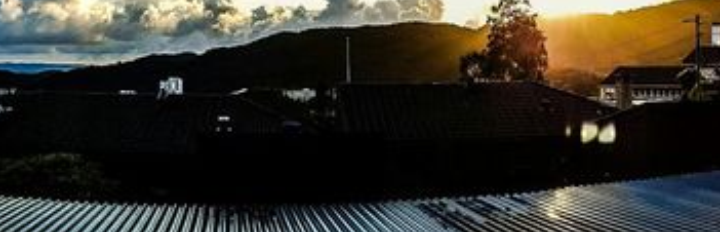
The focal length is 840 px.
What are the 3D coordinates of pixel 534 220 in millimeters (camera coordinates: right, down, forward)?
(2570, 1525, 12520)

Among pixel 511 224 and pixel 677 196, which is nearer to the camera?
pixel 511 224

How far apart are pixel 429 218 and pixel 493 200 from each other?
6.91 ft

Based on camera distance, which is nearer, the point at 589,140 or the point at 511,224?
the point at 511,224

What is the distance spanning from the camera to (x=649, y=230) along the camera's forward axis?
467 inches

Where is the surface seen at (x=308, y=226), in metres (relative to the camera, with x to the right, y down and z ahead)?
(-0.74, 1.59, 12.28)

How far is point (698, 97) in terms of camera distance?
39.2 meters

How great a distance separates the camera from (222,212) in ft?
43.9

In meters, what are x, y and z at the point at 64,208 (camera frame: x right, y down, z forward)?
(-4.76, 1.48, 13.64)

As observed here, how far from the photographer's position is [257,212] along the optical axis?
43.9 ft

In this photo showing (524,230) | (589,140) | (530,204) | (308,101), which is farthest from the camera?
(308,101)

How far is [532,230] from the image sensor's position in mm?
11746

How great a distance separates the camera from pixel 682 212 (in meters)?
13.3

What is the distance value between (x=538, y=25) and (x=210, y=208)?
65.7 meters

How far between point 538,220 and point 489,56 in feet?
209

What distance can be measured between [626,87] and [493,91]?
14.8 metres

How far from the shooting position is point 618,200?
14.3 meters

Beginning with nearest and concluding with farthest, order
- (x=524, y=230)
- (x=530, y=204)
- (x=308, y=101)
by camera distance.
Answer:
(x=524, y=230) → (x=530, y=204) → (x=308, y=101)

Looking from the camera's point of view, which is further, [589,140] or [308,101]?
[308,101]

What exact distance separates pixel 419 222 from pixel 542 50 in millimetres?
65450

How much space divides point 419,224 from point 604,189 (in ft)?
15.8

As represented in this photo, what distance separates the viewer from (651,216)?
12.9 meters

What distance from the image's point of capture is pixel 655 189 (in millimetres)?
15378
